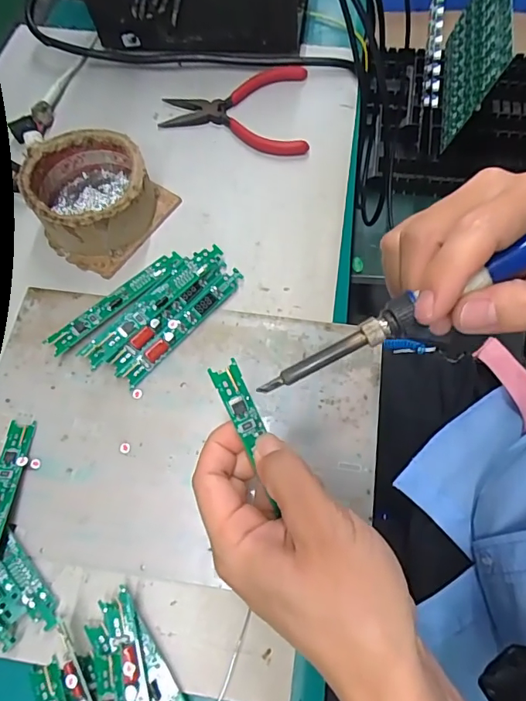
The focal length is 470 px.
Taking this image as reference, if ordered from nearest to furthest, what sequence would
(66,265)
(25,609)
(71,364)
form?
1. (25,609)
2. (71,364)
3. (66,265)

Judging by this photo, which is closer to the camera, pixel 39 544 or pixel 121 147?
pixel 39 544

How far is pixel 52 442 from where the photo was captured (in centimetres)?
29.6

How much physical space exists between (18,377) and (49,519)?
0.096 meters

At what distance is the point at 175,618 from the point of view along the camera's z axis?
0.259 meters

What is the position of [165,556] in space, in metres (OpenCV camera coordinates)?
(-0.056, 0.118, 0.269)

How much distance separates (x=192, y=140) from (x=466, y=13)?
52.6 cm

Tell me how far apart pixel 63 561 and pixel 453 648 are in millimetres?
315

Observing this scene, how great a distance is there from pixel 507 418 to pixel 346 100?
323mm

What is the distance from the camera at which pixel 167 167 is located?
373mm

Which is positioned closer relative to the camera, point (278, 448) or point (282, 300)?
point (278, 448)

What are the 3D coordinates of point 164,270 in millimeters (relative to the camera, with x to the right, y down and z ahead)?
(-71, -57, 335)

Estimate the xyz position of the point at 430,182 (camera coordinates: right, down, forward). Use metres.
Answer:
(0.240, -0.240, 0.671)

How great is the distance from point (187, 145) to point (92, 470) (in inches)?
10.47

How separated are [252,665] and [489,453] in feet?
0.970

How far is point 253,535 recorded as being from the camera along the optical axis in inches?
8.28

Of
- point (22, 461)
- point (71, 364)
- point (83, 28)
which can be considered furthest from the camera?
point (83, 28)

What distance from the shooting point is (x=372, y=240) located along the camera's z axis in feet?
2.163

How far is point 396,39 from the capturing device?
1.148 meters

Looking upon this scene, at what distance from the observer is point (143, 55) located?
0.412 m

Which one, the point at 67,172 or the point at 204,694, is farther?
the point at 67,172

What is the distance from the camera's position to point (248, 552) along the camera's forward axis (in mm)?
204

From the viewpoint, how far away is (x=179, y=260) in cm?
33.7
